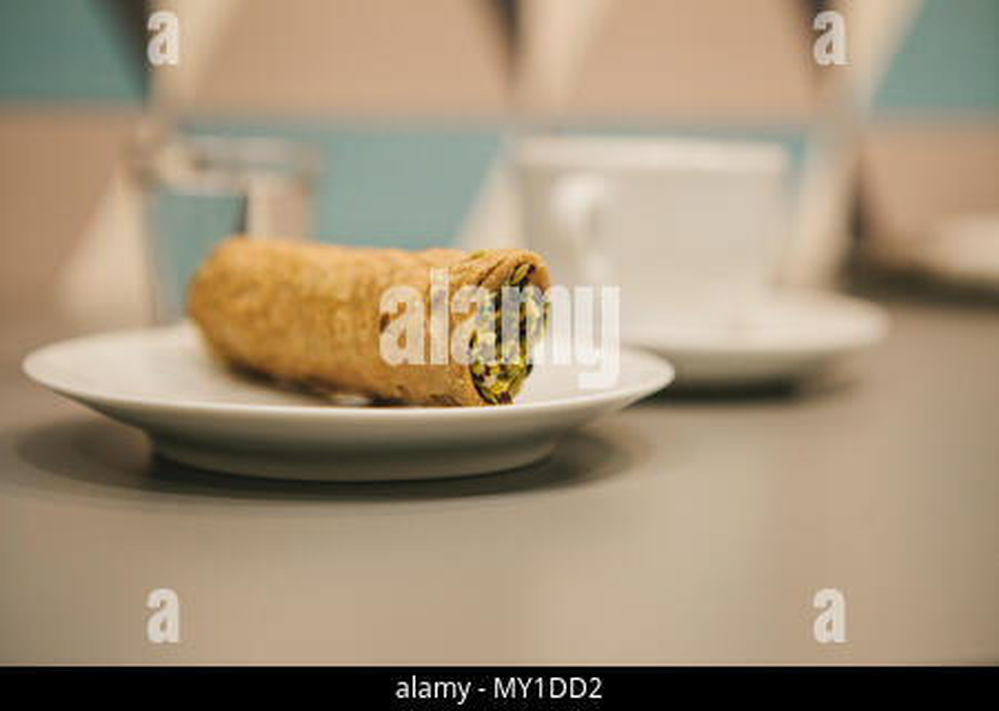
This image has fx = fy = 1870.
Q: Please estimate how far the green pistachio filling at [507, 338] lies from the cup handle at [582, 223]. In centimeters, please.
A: 12.9
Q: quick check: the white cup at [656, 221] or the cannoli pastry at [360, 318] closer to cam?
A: cannoli pastry
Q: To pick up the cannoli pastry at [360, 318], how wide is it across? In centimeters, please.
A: 3.6
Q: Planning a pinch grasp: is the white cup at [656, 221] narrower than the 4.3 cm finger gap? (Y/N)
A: N
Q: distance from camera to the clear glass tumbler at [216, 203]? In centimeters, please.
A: 61.5
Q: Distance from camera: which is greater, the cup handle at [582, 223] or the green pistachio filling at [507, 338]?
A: cup handle
